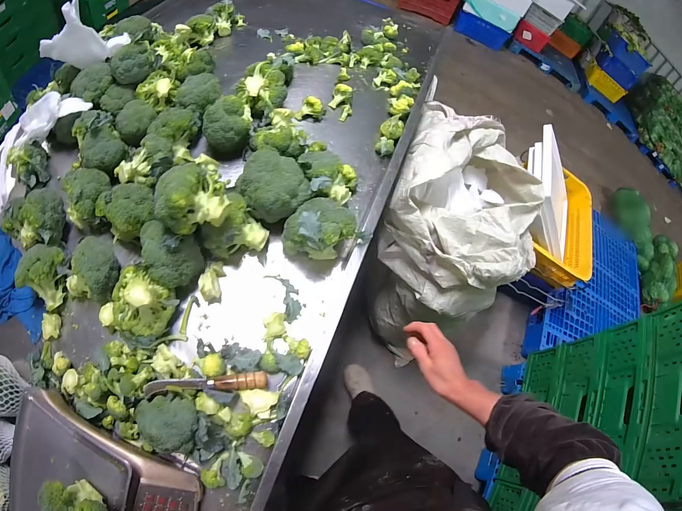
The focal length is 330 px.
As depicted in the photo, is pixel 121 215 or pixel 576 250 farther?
pixel 576 250

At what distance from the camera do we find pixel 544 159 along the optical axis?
108.6 cm

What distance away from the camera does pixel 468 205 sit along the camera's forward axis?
100.2 cm

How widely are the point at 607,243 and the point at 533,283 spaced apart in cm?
111.5

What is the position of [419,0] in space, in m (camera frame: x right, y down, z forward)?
(0.754, -2.617, 2.566)

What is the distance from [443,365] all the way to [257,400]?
0.961 feet

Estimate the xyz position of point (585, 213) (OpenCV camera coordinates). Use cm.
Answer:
(123.2, -21.7, 132.4)

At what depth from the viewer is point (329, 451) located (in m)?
1.16

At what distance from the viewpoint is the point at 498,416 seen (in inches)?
14.51

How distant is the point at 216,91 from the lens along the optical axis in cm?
63.7

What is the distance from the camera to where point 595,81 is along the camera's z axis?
2678mm

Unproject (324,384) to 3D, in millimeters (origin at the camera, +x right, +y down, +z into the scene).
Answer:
(-64, 482, 1167)

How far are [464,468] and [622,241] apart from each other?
1988 mm

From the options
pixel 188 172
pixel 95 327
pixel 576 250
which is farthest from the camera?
pixel 576 250

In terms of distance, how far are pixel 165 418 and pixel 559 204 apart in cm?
189.5

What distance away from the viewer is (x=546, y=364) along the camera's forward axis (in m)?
1.16

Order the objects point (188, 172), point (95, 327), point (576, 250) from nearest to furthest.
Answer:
point (188, 172) < point (95, 327) < point (576, 250)

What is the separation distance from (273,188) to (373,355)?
102.9 cm

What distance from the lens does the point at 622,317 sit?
4.941 ft

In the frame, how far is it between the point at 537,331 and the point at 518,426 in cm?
138.2

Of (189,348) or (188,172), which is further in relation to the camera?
(189,348)

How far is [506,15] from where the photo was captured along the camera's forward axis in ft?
7.29

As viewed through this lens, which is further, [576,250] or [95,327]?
[576,250]
